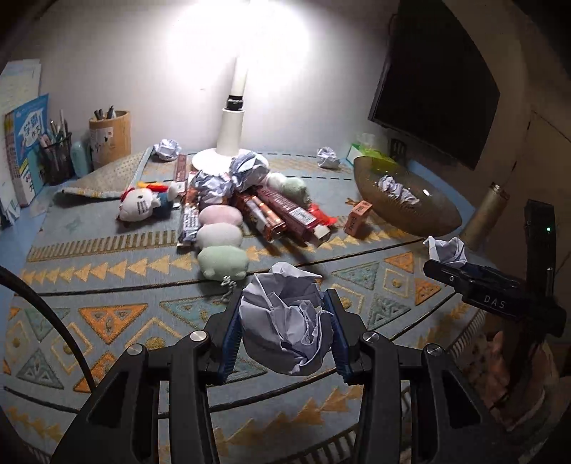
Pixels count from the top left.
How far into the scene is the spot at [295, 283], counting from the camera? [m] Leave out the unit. 0.104
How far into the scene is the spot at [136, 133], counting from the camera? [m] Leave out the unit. 0.366
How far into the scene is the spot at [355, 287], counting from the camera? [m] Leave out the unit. 0.257
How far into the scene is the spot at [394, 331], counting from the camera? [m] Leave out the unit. 0.214
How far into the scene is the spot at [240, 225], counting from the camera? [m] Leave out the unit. 0.298
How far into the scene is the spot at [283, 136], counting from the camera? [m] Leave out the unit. 0.528
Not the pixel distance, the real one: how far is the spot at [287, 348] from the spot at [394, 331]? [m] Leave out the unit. 0.192
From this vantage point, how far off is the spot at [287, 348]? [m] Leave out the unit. 0.082
